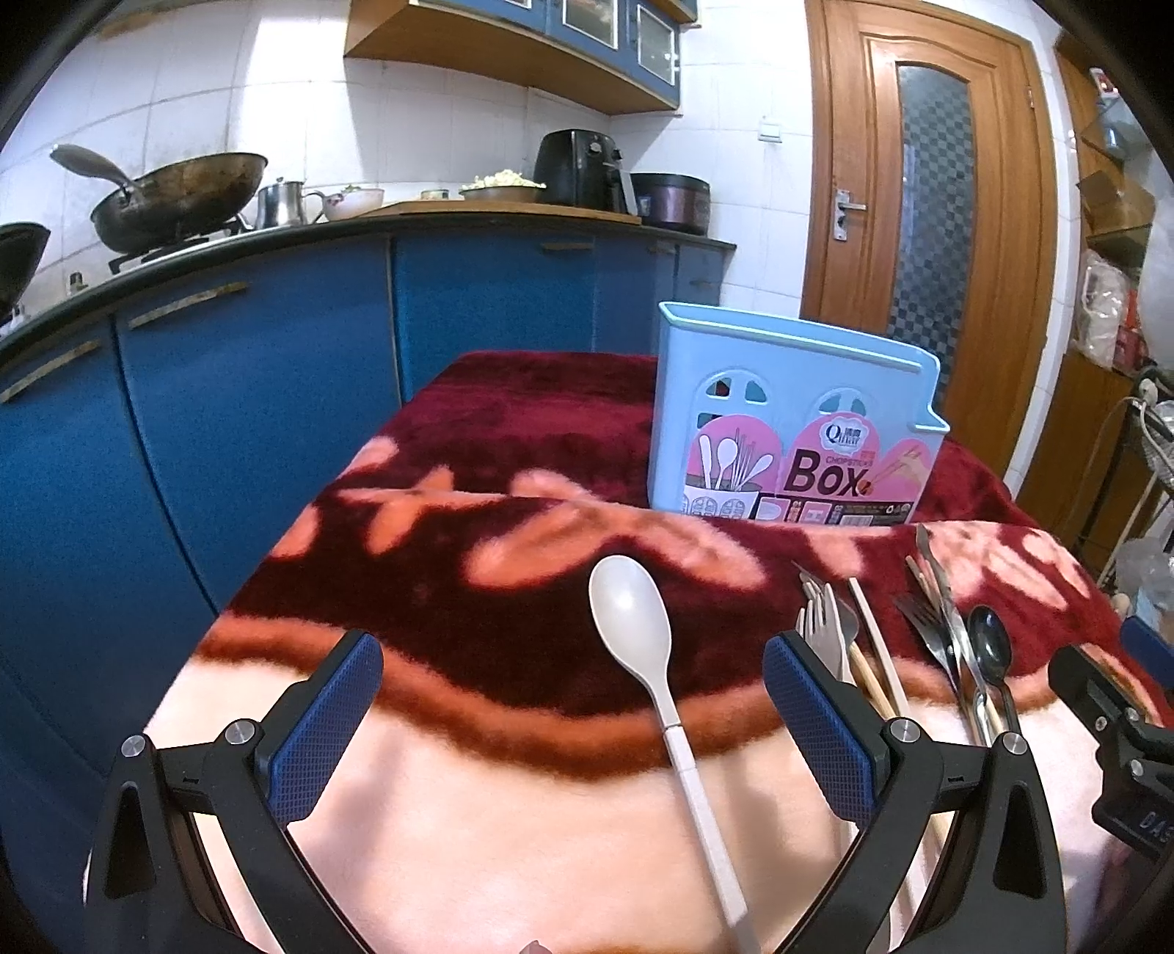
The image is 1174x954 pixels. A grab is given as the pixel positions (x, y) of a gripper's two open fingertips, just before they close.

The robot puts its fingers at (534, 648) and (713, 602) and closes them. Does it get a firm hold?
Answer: Yes

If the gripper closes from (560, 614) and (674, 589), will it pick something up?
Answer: Yes

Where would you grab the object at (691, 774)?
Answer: [[564, 663], [706, 633]]

